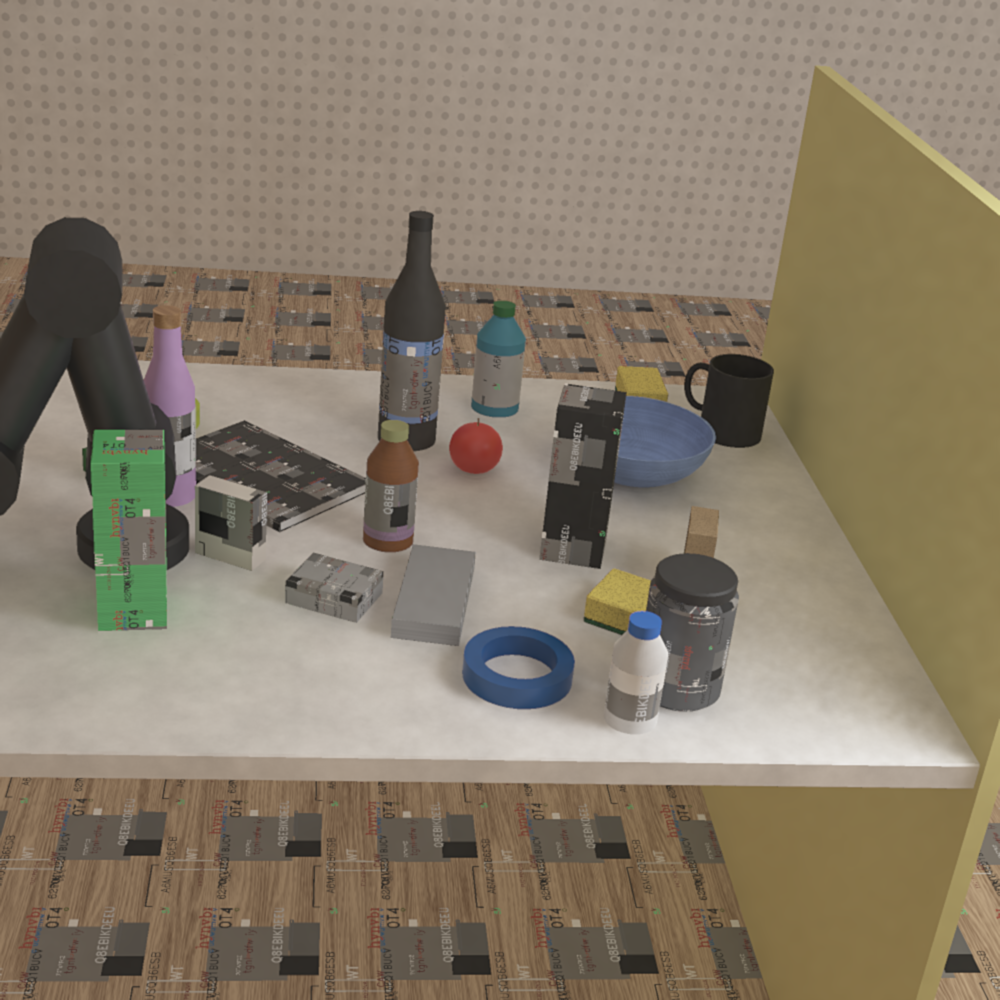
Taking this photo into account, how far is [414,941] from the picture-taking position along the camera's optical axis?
2104 mm

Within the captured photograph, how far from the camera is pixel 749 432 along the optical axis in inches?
79.69

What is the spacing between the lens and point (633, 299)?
4.48m

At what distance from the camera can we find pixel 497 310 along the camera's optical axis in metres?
2.00

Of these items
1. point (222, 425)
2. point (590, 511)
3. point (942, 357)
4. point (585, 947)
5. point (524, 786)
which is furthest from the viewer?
point (524, 786)

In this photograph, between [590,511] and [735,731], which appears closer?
[735,731]

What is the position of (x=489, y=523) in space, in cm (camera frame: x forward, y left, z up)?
(178.5, 1.2, -2.8)

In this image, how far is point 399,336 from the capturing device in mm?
1864

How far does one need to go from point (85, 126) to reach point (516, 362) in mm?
2590

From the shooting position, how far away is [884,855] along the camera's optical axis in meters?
1.68

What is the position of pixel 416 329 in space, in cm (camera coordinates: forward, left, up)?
(185.6, 10.2, 20.9)

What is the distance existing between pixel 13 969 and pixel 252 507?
2.685 ft

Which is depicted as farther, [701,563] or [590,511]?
[590,511]

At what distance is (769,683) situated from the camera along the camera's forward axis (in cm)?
153.9

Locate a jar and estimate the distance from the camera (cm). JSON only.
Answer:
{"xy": [694, 626], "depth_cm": 142.9}

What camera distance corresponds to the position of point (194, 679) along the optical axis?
1458 millimetres

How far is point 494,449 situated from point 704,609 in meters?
0.51

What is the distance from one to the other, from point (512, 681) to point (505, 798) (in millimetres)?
981
